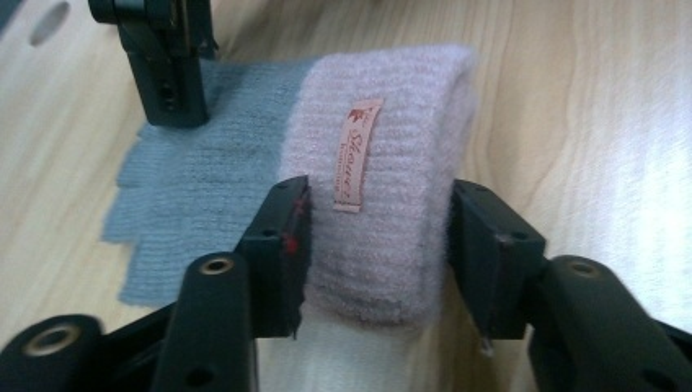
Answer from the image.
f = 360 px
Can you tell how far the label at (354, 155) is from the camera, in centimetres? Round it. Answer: around 10 cm
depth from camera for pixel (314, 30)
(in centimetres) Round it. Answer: around 17 cm
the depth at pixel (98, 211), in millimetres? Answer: around 188 mm
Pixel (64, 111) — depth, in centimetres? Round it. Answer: around 24 cm
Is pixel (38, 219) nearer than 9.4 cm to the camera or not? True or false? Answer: false
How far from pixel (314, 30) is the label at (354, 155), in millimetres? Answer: around 106 mm
